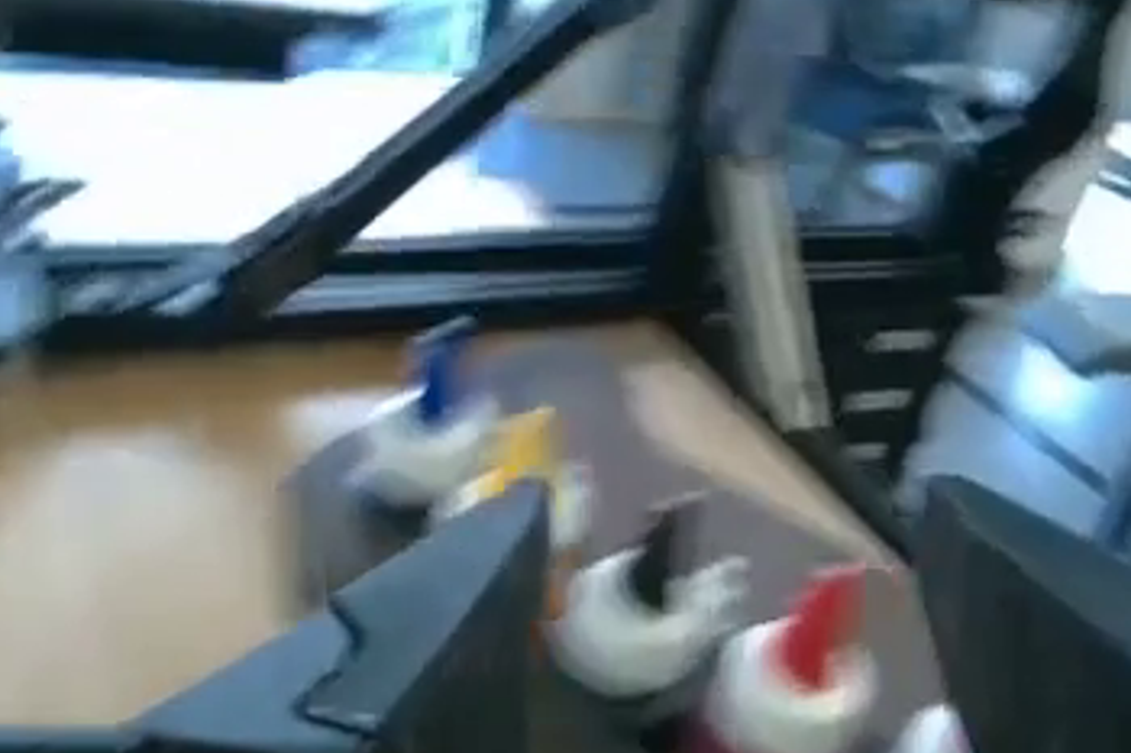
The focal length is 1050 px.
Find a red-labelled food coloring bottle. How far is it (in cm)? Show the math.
Position in the image: (796, 677)
Edge pixels: (712, 682), (859, 720)
Size in pixels = √((859 − 712)² + (720 − 682)²) = 152 px
Actual size ≈ 3.1 cm
Distance from the camera = focal length × actual size ÷ size in pixels = 1050 × 3.1 ÷ 152 = 21.4 cm
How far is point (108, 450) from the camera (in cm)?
37.5
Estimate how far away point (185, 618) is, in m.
0.317
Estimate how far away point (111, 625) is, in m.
0.309
